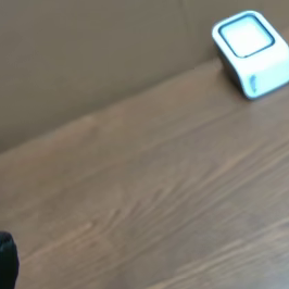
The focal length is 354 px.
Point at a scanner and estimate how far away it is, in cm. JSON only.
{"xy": [254, 54], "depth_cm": 54.5}
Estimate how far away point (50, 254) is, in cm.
45.6
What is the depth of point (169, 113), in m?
0.602
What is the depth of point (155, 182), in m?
0.497
